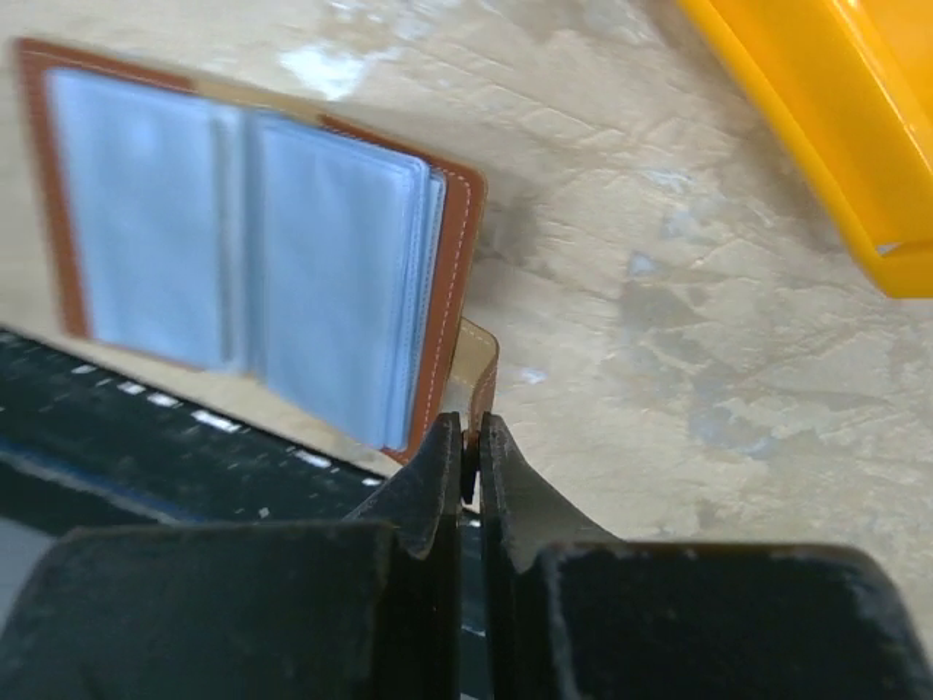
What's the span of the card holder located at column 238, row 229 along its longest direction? 15.8 centimeters
